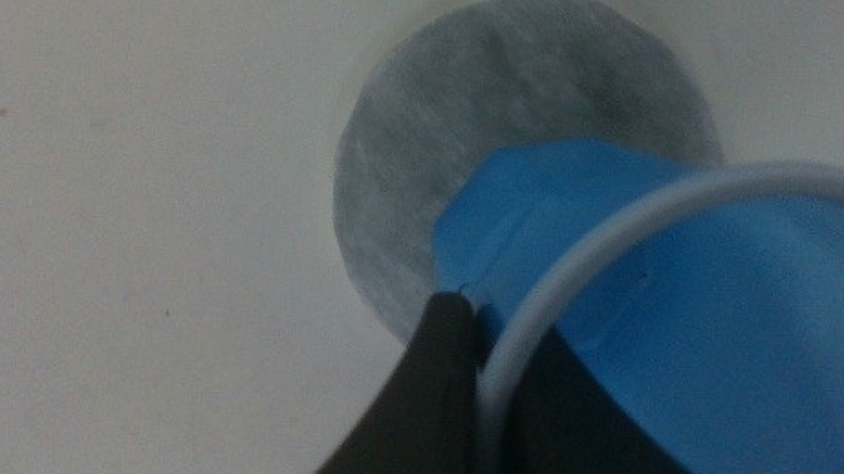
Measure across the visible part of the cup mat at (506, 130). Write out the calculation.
Real span: about 8.8 cm
Edges: (336, 227), (663, 43)
Apparent span = sqrt((663 - 336)^2 + (227 - 43)^2) = 375 px
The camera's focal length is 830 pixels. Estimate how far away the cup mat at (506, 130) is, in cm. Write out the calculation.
Depth = focal length * real span / apparent span = 830 * 8.8 / 375 = 19.5 cm
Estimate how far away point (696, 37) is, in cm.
19.7
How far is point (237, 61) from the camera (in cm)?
18.7
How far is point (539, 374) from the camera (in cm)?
9.1
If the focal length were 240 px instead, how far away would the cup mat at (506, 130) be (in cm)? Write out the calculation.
Depth = focal length * real span / apparent span = 240 * 8.8 / 375 = 5.6 cm
